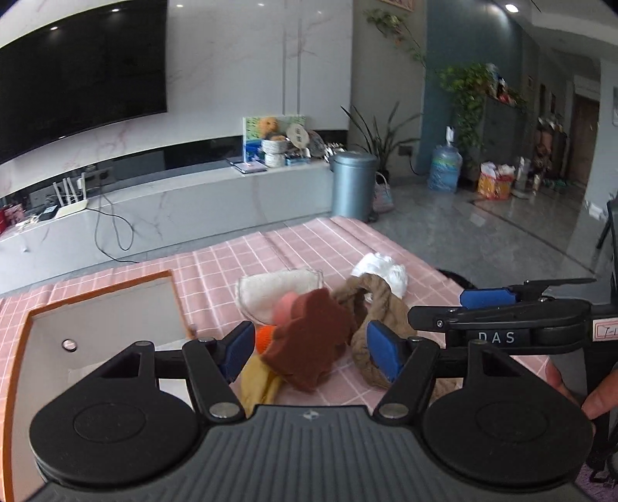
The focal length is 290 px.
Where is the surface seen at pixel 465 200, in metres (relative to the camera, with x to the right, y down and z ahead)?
(1.351, -0.507, 2.233)

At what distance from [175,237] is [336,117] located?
1307mm

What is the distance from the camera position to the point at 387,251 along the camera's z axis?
598mm

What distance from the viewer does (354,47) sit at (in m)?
1.629

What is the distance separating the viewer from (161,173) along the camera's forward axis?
1460mm

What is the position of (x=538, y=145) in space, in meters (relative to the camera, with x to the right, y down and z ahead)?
(3.935, -1.959, 3.535)

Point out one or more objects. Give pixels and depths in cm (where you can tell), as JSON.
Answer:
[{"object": "orange box", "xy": [27, 320]}, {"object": "white fluffy cloth", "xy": [382, 270]}, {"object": "cream cloth", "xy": [270, 293], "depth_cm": 40.6}, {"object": "brown flower-shaped sponge", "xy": [309, 340], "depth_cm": 31.5}]

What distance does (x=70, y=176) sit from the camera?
45.32 inches

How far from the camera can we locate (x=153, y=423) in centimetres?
5.0

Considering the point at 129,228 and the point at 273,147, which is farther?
the point at 273,147

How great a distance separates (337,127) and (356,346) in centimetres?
184.2

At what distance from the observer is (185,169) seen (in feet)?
5.014

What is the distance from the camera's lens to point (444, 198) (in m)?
2.219

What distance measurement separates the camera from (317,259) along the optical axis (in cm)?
57.1

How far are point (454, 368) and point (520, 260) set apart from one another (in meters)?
1.769

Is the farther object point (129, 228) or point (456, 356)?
point (129, 228)

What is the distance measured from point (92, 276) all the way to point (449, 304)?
70.6 centimetres

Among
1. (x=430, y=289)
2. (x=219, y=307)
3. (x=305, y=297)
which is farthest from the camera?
(x=430, y=289)
